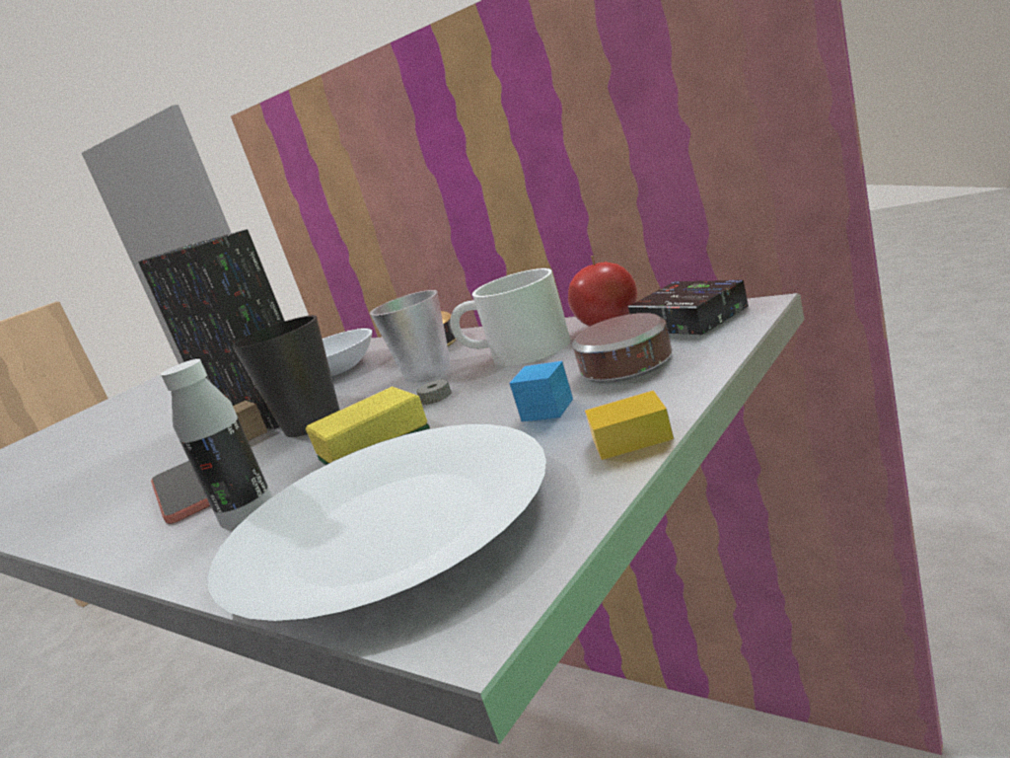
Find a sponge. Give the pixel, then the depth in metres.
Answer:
[367, 424], 0.633 metres

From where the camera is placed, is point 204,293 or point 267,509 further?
point 204,293

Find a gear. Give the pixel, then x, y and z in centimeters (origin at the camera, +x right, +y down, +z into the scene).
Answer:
[434,392], at (-6.9, 1.3, 72.9)

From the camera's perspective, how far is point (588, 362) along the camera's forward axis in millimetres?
644

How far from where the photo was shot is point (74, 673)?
2.204 meters

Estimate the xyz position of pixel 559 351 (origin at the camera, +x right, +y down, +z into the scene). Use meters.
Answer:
(0.057, -0.028, 0.767)

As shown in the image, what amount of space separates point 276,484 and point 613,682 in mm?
1119

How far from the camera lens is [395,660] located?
0.372 m

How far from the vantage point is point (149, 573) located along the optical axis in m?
0.554

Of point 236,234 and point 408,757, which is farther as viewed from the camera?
point 408,757

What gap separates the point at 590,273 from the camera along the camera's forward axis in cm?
76.9

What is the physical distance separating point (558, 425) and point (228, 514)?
10.62 inches

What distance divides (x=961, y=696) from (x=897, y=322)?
1.891 m

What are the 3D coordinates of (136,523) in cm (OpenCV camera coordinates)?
(-32.9, 12.9, 66.2)

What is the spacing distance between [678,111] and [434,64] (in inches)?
16.11

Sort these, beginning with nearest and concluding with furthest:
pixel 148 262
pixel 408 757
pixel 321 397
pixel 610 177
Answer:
1. pixel 321 397
2. pixel 148 262
3. pixel 610 177
4. pixel 408 757

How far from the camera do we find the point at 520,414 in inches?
24.24

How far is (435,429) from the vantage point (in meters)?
0.602

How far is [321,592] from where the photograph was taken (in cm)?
44.0
